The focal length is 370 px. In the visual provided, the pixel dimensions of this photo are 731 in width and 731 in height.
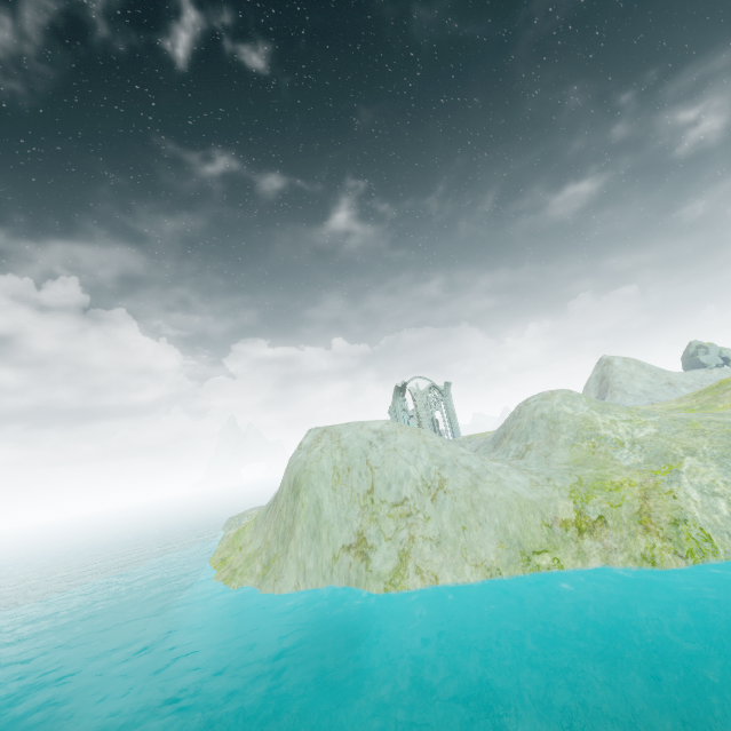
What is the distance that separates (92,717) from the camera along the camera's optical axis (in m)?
16.4

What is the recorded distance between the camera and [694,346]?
209 ft

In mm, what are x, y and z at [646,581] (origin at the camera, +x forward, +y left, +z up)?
(13896, -10720, -8314)

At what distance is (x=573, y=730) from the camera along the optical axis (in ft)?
36.2

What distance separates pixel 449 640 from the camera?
14.2 metres

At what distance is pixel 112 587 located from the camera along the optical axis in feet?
129

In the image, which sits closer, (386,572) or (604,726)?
(604,726)

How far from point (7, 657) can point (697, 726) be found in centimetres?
3817

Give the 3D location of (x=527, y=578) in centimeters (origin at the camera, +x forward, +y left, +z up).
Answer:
(1568, -698, -923)

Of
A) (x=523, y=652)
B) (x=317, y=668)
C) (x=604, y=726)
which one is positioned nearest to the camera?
(x=604, y=726)

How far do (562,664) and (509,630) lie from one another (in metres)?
1.85

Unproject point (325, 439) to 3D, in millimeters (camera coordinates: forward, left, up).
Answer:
(25030, 2741, -5227)

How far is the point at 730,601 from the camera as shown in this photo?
41.5 ft

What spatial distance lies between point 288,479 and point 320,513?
418cm

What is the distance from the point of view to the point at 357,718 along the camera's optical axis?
1259cm

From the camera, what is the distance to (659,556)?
560 inches

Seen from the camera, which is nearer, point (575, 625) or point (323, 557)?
point (575, 625)

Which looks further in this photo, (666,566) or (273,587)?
(273,587)

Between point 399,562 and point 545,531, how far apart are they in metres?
7.07

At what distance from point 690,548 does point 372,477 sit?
14383 mm

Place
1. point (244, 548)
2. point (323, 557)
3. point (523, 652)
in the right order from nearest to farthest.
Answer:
point (523, 652), point (323, 557), point (244, 548)

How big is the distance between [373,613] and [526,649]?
6.63 meters

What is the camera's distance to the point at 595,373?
6693 centimetres
